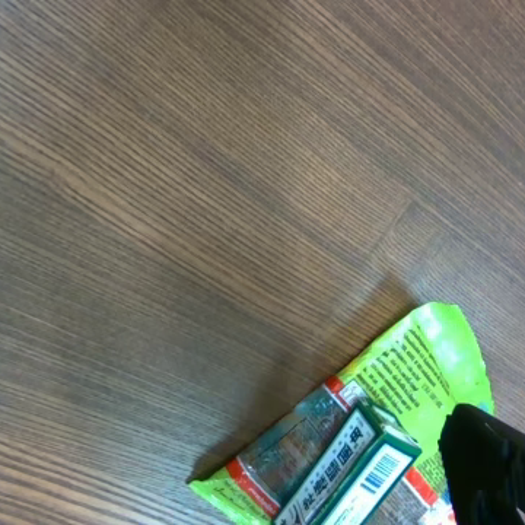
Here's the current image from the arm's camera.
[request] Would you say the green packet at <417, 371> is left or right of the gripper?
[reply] right
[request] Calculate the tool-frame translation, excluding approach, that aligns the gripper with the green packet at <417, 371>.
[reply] 119 mm right and 101 mm down
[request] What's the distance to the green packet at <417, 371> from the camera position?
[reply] 270 mm
